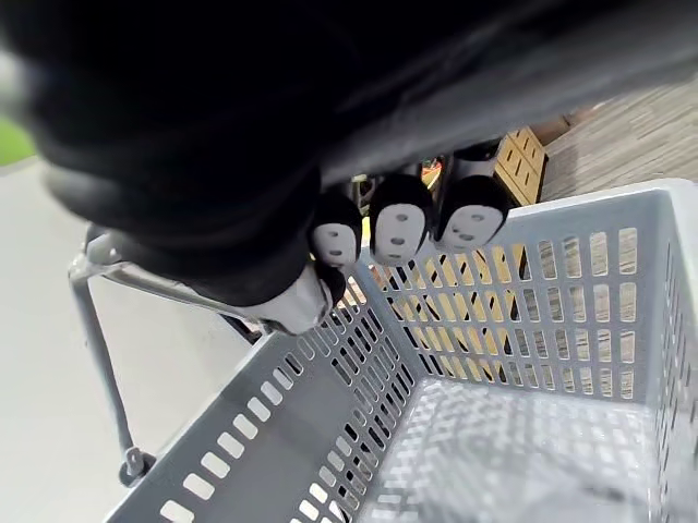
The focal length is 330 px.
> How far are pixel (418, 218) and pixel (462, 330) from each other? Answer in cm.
Approx. 25.2 cm
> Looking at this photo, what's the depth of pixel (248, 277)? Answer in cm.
Approx. 7.1 cm
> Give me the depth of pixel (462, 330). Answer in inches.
Approx. 12.2 in
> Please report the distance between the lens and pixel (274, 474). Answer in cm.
Approx. 24.1 cm
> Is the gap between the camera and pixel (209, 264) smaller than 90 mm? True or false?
True
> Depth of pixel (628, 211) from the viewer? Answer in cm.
Approx. 18.0 cm
